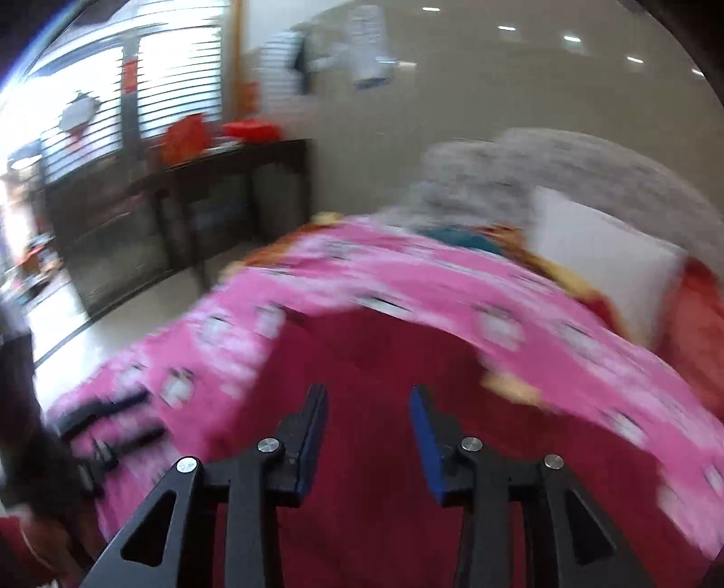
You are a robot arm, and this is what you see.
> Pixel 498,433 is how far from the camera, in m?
Approximately 0.165 metres.
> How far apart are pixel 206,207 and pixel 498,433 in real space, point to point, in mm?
Approximately 2389 millimetres.
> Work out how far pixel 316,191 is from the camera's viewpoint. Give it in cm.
Approximately 157.5 centimetres.
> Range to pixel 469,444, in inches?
Approximately 2.9 inches.
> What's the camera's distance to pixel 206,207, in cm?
Approximately 185.5 centimetres.
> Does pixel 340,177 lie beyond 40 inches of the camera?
Yes.
